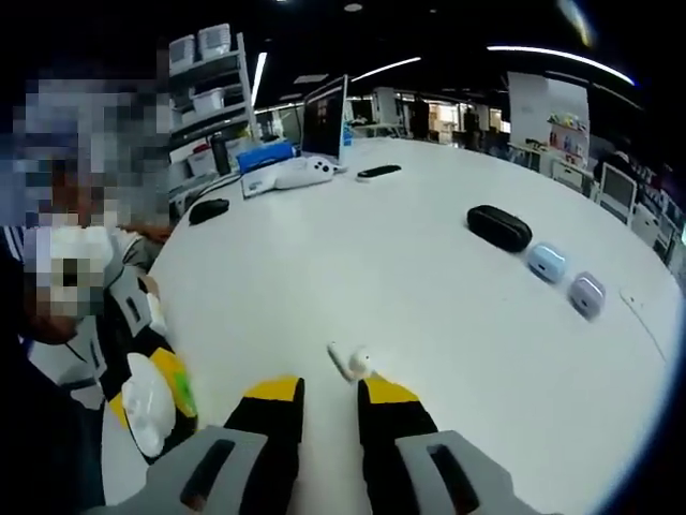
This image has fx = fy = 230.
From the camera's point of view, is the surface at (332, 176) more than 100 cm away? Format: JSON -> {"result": false}
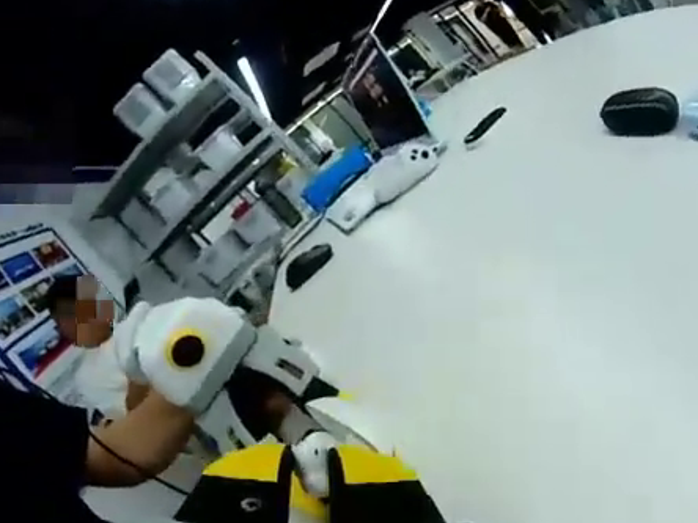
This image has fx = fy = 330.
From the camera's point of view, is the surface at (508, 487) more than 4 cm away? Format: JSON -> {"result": true}
